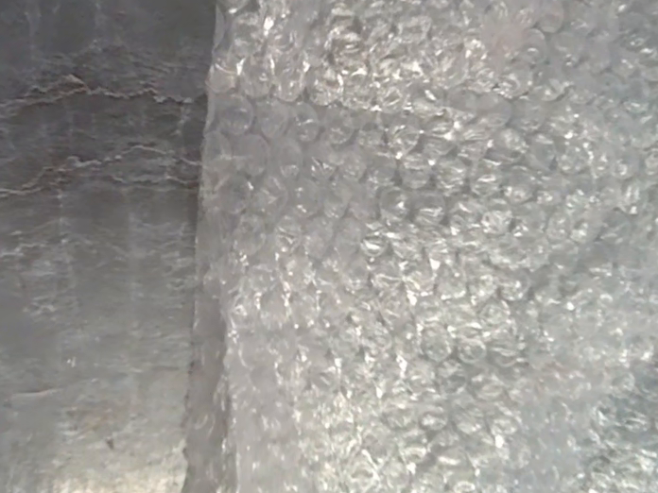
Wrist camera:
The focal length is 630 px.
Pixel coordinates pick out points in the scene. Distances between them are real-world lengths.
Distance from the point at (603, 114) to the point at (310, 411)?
12.1 centimetres
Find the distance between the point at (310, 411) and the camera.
About 18.8 centimetres from the camera.
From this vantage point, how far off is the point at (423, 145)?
Approximately 18.8 centimetres.
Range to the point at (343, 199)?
About 18.2 centimetres.
